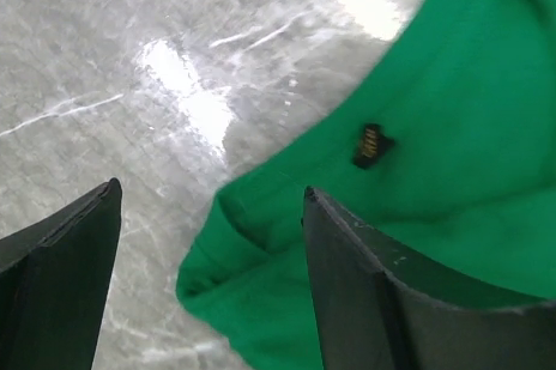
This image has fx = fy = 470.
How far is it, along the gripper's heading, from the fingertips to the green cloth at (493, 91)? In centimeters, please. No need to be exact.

I'd say 5 cm.

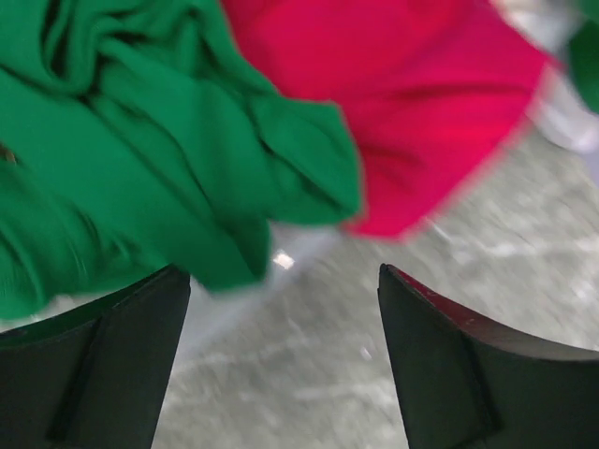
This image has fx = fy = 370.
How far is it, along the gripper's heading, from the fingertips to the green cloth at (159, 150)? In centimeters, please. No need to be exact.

I'd say 2 cm.

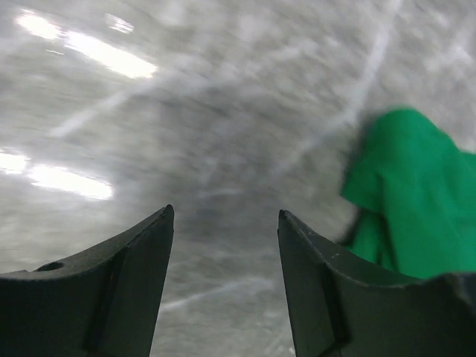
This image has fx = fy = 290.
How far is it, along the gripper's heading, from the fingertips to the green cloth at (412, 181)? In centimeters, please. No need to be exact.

I'd say 2 cm.

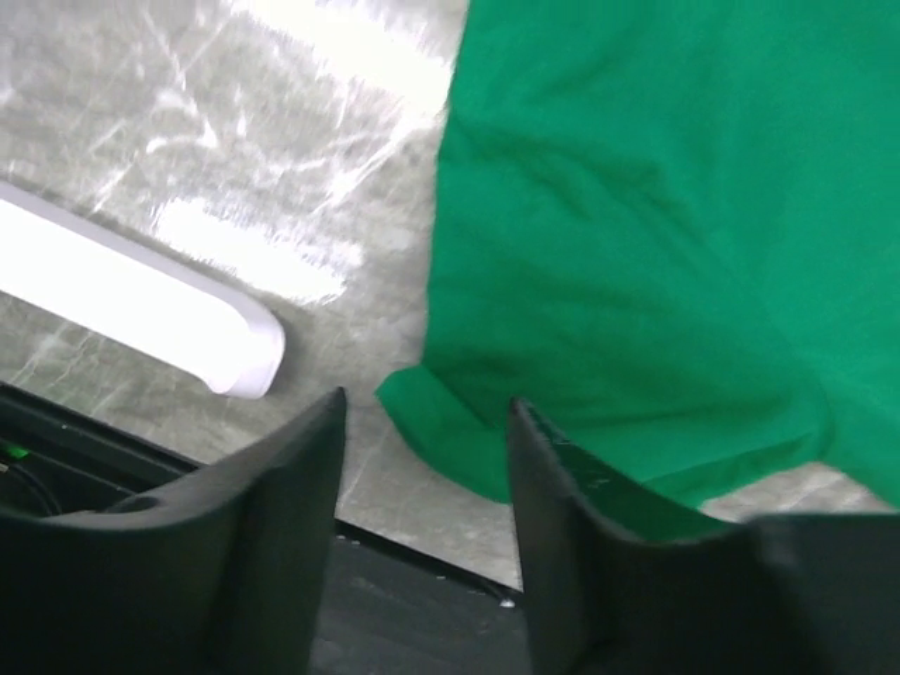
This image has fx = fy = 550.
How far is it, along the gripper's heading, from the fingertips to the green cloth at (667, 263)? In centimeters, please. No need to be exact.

I'd say 7 cm.

